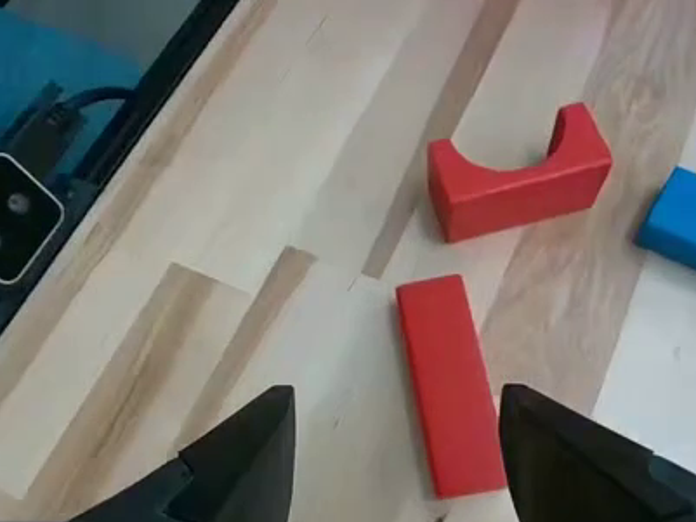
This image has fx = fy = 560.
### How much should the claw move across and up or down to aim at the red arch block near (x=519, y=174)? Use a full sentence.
In the wrist camera view, aligning the jaws with the red arch block near (x=519, y=174) takes a move of 2.1 in right and 1.3 in up.

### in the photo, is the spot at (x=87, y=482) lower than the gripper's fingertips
Yes.

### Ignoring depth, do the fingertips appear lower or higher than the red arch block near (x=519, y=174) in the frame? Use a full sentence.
The fingertips are lower in the frame.

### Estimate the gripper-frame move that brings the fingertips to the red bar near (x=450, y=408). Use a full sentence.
The hand-frame displacement from the fingertips to the red bar near (x=450, y=408) is 1.0 in right, 1.5 in down and 2.7 in forward.

